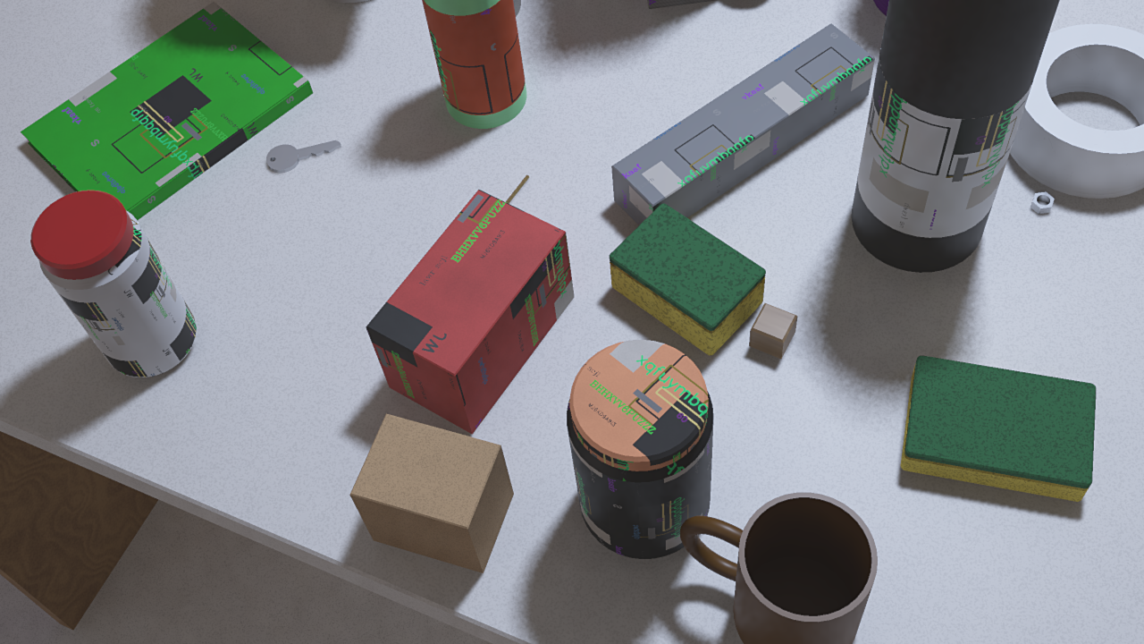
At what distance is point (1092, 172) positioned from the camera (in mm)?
876

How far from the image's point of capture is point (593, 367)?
70.4cm

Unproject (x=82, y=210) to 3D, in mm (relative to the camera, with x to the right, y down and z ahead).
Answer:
(-290, -66, 786)

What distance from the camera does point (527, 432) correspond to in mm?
835

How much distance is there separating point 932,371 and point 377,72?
47.1 centimetres

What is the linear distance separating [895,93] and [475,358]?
288mm

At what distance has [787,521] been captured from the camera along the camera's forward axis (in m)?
0.731

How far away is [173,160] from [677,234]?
372 mm

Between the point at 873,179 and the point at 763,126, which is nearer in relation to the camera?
the point at 873,179

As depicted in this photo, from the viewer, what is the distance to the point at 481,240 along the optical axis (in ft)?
2.696

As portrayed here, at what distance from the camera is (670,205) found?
34.88 inches

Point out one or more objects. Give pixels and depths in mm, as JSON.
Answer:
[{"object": "key", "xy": [293, 155], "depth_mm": 964}, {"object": "jar", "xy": [641, 446], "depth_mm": 677}]

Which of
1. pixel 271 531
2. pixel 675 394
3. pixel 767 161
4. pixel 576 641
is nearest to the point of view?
pixel 675 394

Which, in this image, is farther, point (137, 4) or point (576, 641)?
point (137, 4)

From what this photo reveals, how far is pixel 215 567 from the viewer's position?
5.218ft

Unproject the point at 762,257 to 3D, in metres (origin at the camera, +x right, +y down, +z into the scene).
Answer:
(0.128, -0.044, 0.892)

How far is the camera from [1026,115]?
883 millimetres

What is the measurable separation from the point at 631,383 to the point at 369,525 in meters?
0.193
